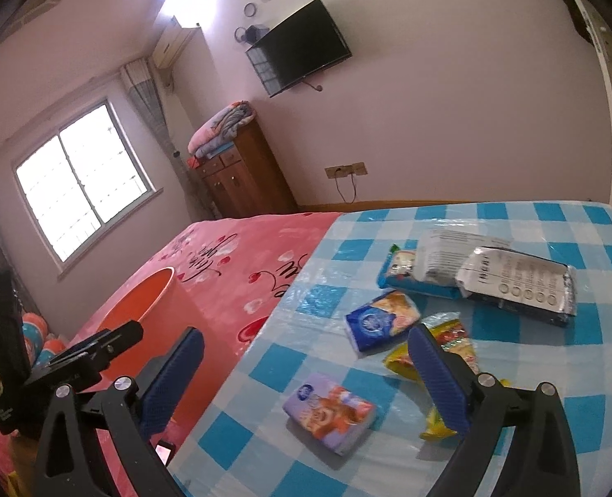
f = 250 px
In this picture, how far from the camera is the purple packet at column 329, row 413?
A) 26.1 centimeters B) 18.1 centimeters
B) 18.1 centimeters
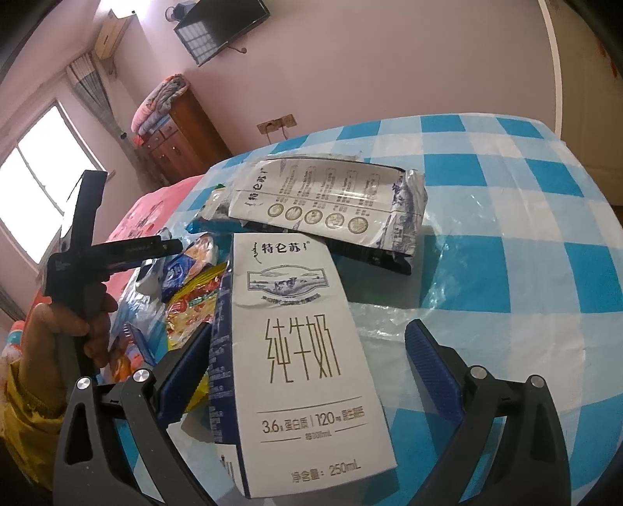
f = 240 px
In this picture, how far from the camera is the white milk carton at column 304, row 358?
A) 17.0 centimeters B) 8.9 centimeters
B) 8.9 centimeters
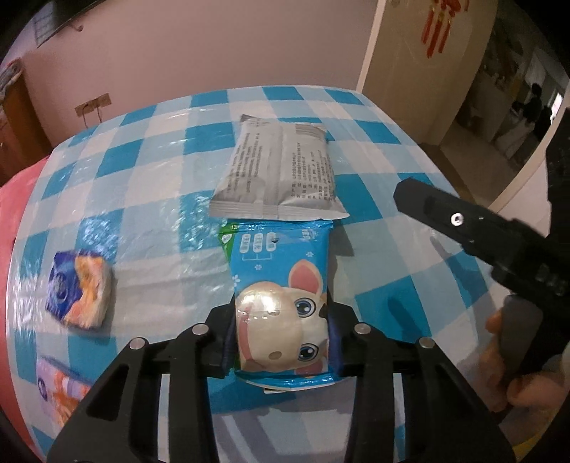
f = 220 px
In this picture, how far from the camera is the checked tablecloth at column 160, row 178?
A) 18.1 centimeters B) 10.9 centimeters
A) 18.1 centimeters
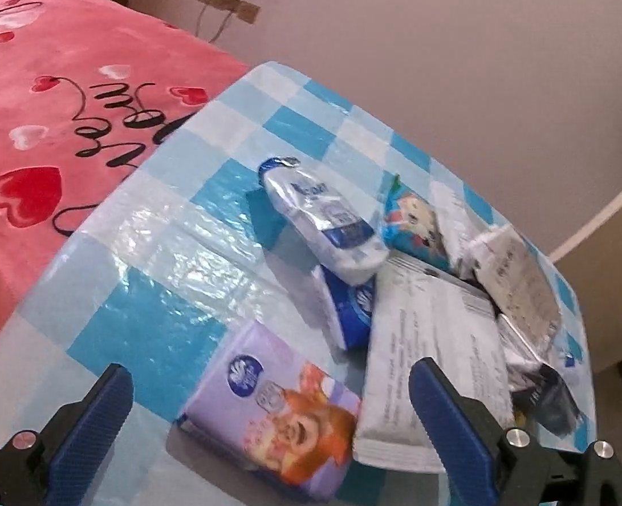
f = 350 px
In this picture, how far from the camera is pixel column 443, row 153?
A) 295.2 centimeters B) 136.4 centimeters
B) 136.4 centimeters
